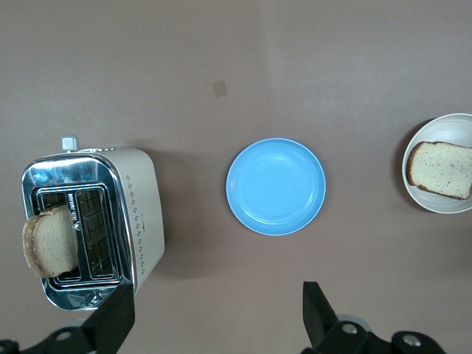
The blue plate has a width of 199 mm.
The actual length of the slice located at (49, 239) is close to 96 mm.
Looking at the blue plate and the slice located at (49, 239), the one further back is the blue plate.
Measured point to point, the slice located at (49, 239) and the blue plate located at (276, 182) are 399 mm apart.
